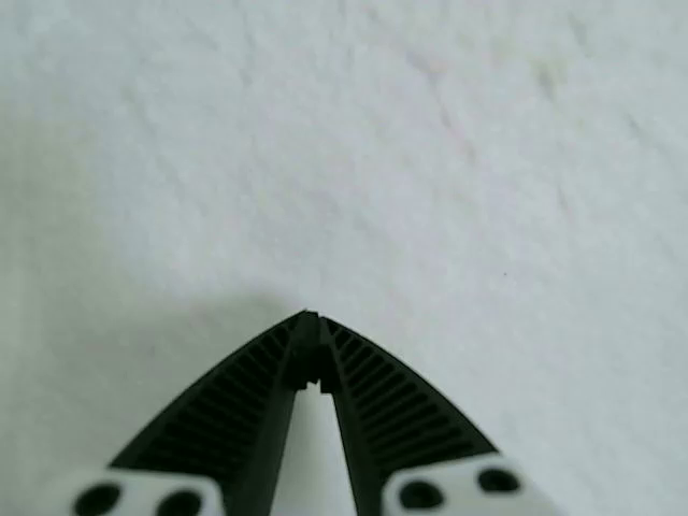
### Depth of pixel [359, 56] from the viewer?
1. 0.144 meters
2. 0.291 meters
1.

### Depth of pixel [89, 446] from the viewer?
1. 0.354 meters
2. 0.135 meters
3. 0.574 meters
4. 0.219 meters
2.

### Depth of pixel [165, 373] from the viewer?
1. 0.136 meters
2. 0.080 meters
1.

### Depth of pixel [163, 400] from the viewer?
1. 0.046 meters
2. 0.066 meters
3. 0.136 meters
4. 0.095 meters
3.

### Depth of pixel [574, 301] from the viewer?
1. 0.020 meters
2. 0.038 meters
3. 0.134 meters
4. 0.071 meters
3.

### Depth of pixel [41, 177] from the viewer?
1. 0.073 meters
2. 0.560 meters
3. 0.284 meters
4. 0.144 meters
4.

